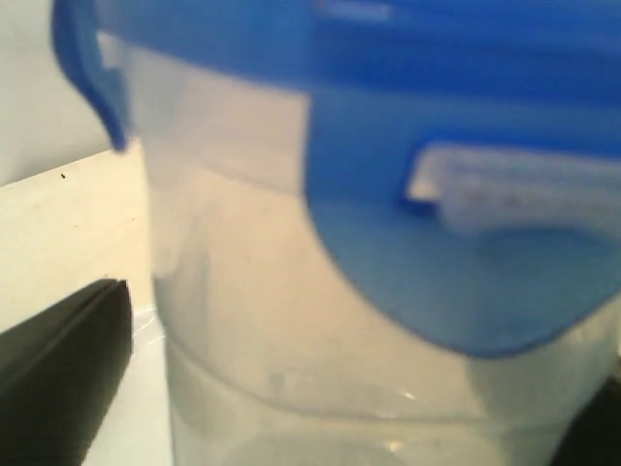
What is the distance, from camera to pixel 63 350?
3.48 inches

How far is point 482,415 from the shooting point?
0.751ft

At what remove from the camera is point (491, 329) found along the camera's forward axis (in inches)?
4.33

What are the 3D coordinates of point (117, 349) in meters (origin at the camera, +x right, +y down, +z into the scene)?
(-0.044, 0.032, 0.112)

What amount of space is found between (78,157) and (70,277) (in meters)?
0.214

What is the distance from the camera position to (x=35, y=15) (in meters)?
0.395

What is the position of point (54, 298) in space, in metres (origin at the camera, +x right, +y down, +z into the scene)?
(-0.144, 0.049, 0.273)

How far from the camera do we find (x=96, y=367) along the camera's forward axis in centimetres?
10.2

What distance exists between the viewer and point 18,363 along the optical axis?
75 mm

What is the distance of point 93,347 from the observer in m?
0.100

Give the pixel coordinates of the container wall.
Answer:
(252, 321)

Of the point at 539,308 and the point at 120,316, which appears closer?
the point at 120,316

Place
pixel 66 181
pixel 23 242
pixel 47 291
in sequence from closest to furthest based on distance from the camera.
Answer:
pixel 47 291 → pixel 23 242 → pixel 66 181

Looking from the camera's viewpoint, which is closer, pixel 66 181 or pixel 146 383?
pixel 146 383

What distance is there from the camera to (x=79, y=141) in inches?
18.33

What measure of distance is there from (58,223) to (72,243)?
0.033 m

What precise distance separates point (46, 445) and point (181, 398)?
0.471ft
